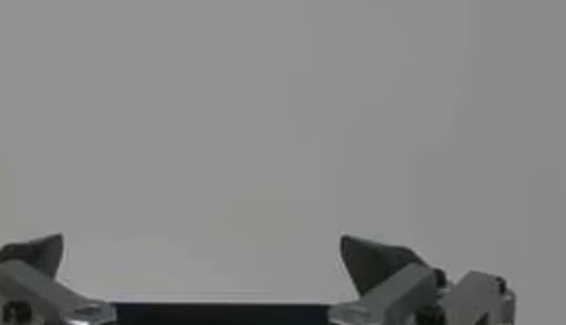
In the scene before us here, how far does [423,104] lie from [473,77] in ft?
0.121

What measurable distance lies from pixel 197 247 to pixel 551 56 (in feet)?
0.773

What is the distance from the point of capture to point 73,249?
30.3 centimetres

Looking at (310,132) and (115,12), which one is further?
(115,12)

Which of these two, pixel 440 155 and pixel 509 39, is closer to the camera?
pixel 440 155

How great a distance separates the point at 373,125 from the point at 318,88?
1.61 inches

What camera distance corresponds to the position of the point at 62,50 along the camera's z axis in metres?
0.399

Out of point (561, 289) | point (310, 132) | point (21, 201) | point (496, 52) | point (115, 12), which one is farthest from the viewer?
point (115, 12)

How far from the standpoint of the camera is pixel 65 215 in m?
0.316

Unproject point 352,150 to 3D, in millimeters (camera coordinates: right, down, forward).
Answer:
(35, -7, 344)

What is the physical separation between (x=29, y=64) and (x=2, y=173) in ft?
0.303

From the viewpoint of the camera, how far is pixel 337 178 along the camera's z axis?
0.332 metres

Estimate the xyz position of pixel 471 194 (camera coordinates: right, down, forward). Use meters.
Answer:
(0.089, 0.014, 0.327)

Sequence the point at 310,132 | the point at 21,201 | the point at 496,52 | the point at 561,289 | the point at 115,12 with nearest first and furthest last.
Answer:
the point at 561,289 → the point at 21,201 → the point at 310,132 → the point at 496,52 → the point at 115,12

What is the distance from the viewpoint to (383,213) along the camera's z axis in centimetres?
32.0

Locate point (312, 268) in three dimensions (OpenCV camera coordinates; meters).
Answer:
(0.012, 0.048, 0.300)

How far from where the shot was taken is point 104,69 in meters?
0.386

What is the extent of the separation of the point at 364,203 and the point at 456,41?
137mm

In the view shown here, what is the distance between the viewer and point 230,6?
42.6 centimetres

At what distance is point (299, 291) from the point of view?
0.292 meters

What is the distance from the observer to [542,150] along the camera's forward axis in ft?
1.130

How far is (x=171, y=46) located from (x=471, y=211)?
0.204 meters
